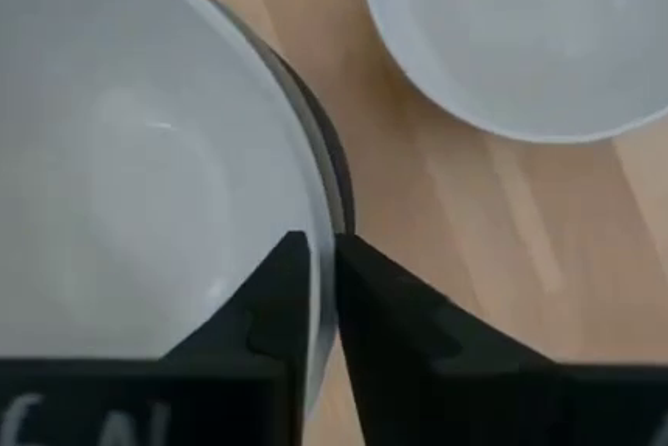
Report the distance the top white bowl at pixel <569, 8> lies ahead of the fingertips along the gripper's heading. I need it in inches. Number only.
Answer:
6.5
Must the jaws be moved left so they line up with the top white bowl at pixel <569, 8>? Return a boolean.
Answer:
false
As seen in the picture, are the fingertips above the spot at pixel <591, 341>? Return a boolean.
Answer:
true
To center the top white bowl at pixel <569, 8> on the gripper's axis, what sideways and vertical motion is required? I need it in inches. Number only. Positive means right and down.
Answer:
5.5, -1.9
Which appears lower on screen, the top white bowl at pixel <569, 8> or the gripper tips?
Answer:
the gripper tips
